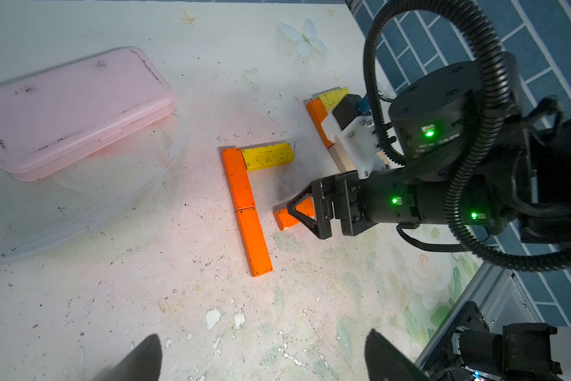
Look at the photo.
Q: Are the jaws nearer the orange block at 248,223 or the yellow block at 268,156? Tell me briefly.
A: Closer one's the orange block.
